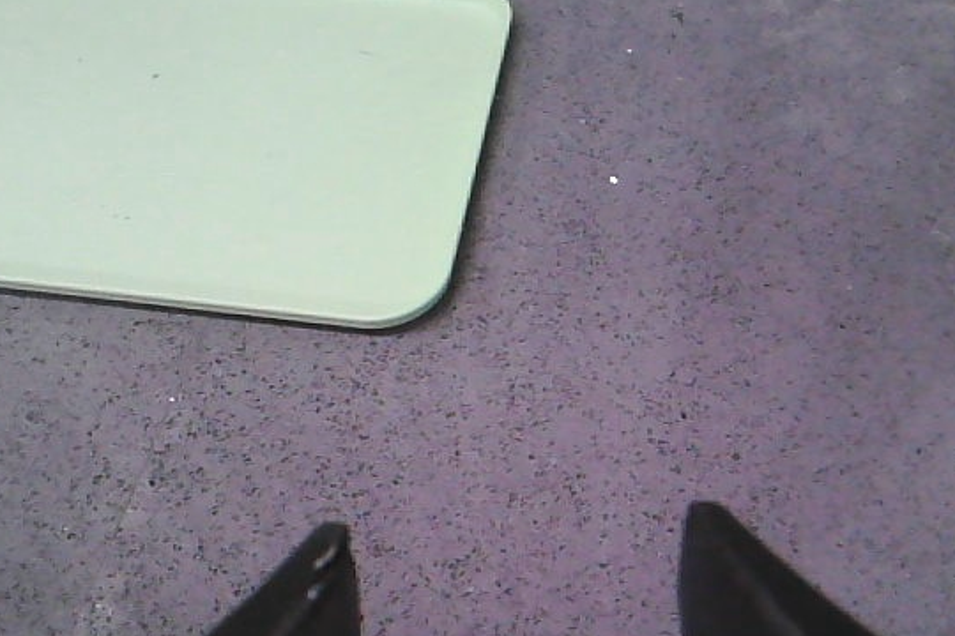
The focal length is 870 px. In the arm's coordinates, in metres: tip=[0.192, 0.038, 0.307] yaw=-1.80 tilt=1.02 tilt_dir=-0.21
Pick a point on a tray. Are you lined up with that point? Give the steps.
Tray: pixel (209, 135)
Spot straight below the gripper: below the image
Gap right in the image ≈ -0.172 m
Gap up in the image ≈ 0.329 m
Image right, in the arm's axes = (cos(yaw), sin(yaw)) = (cos(-1.80), sin(-1.80)) = (-0.227, -0.974)
Image up, in the arm's axes = (-sin(yaw), cos(yaw)) = (0.974, -0.227)
Move = gap right × image right + gap up × image up = -0.172 × (-0.227, -0.974) + 0.329 × (0.974, -0.227) = (0.359, 0.093) m
Goal = tip + move = (0.192, 0.038) + (0.359, 0.093) = (0.551, 0.131) m
Length of the move = √(0.359² + 0.093²) = 0.371 m
Lined up (within 0.02 m)? 0.371 ≥ 0.02, so no
